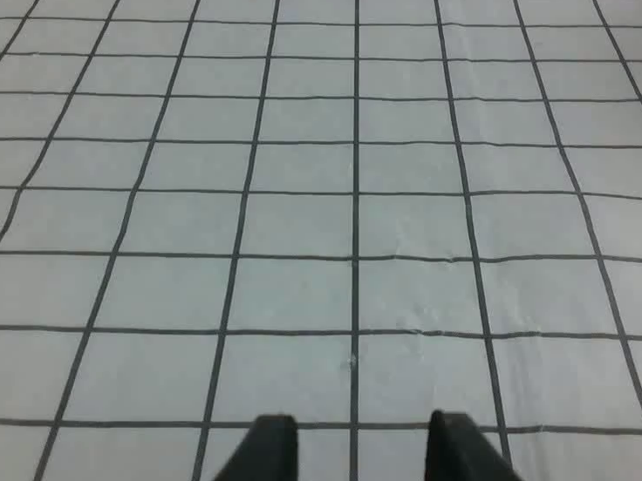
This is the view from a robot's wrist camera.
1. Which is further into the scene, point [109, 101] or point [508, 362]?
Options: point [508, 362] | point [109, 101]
point [109, 101]
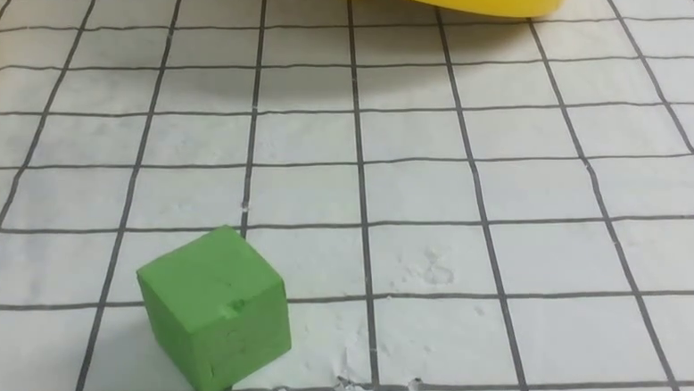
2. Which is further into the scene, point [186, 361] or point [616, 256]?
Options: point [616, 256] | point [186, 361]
point [616, 256]
